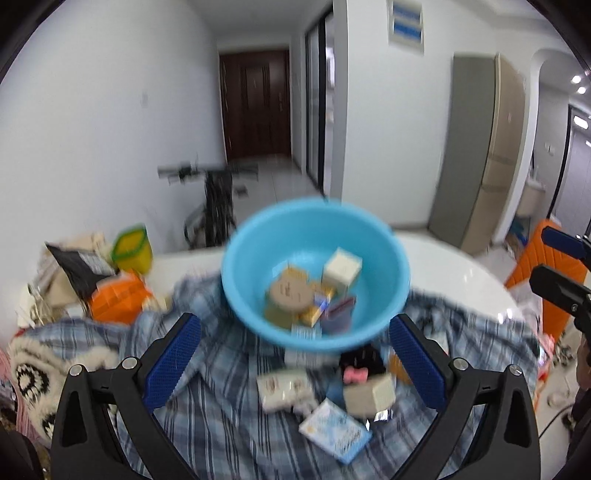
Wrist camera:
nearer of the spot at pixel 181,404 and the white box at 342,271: The spot at pixel 181,404
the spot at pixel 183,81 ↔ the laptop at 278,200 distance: No laptop in this image
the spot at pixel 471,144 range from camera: 47.0in
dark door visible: Yes
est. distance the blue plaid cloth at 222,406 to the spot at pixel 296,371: 4.9in
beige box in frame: Yes
